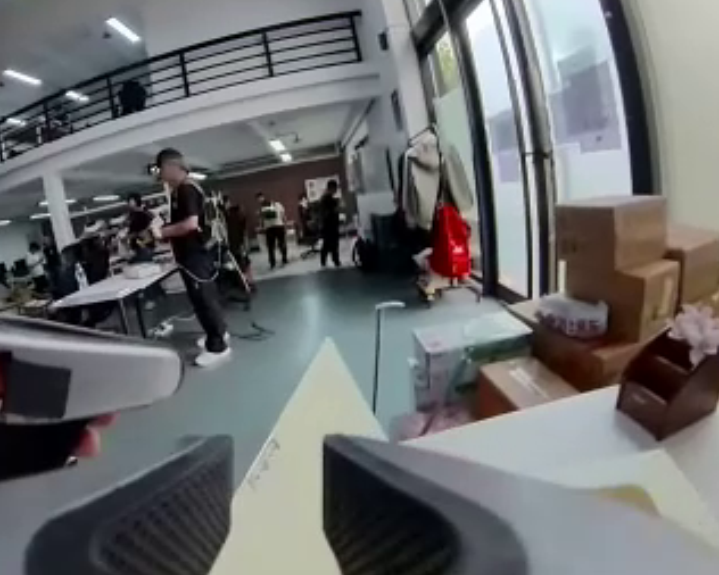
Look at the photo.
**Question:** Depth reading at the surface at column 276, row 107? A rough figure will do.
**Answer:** 4.1 m

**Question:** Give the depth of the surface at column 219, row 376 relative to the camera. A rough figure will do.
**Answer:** 2.2 m

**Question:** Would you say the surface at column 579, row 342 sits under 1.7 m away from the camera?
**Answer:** yes

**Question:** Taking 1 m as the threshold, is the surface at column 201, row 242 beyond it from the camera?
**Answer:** yes

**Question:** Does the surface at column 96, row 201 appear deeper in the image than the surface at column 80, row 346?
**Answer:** yes

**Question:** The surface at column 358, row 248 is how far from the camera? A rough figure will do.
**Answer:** 4.7 m

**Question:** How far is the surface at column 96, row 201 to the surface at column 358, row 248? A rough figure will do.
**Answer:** 5.0 m

